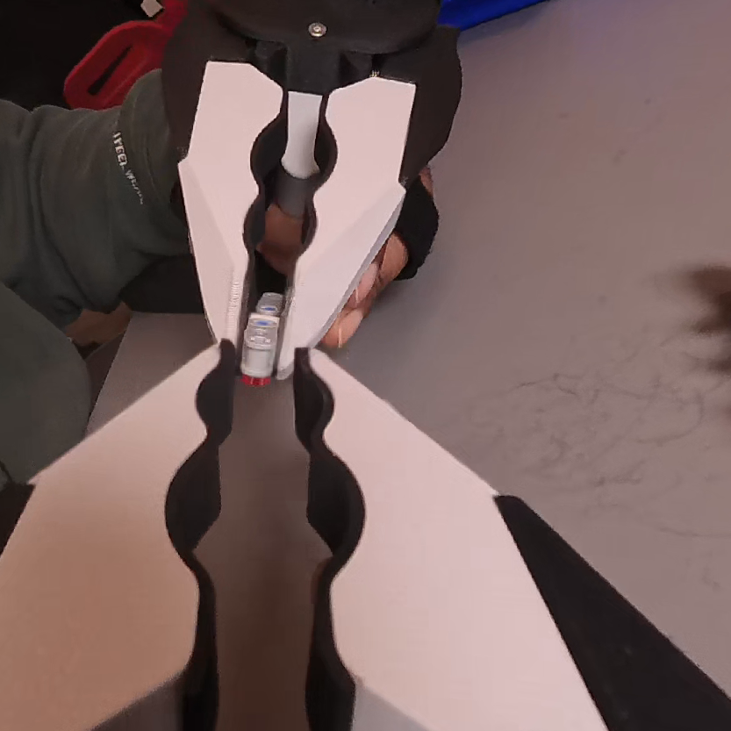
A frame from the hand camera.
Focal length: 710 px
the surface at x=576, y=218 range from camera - 276 mm
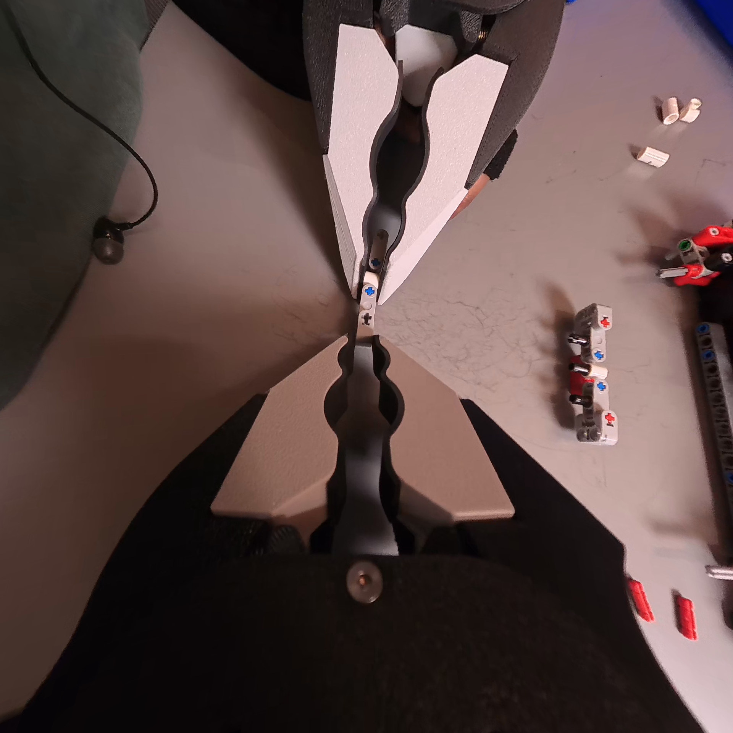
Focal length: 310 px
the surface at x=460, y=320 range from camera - 171 mm
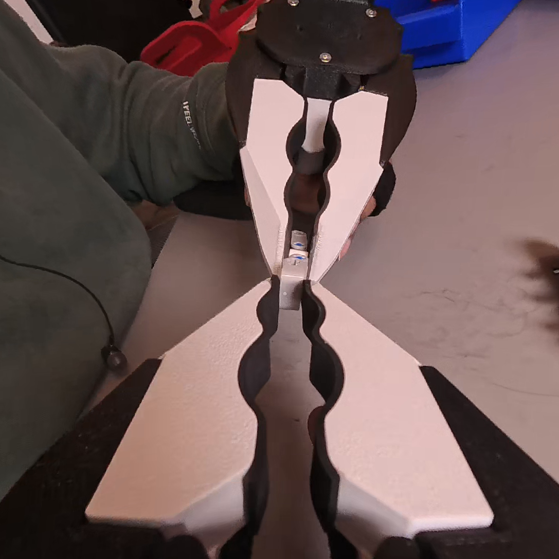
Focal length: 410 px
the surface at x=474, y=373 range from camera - 175 mm
